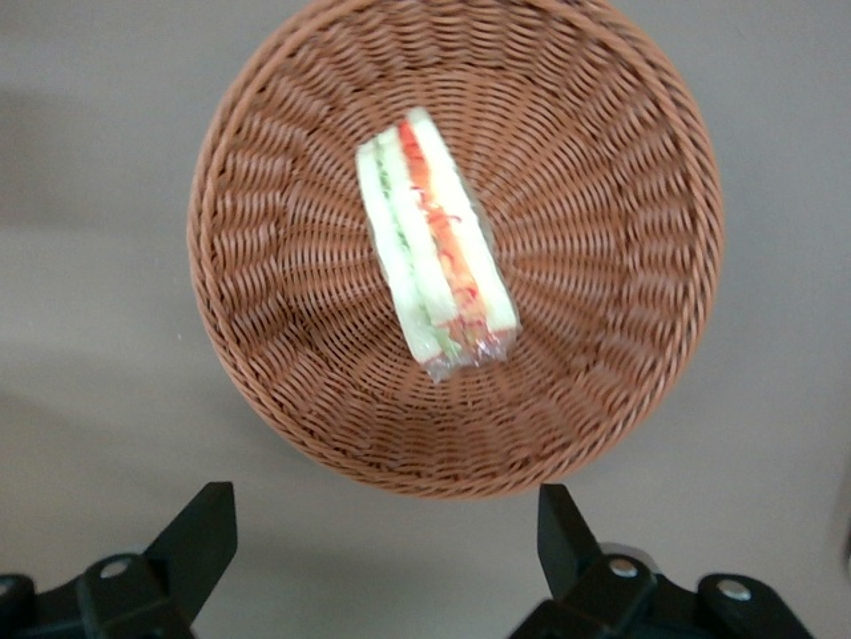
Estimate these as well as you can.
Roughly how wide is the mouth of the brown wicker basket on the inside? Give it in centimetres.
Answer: 27.3 centimeters.
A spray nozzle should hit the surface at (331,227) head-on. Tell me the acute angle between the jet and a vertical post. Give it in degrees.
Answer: 11°.
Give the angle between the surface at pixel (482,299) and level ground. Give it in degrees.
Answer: 33°.
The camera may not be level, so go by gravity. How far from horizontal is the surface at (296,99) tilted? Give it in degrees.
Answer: 64°.
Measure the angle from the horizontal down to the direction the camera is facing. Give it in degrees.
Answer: 79°.
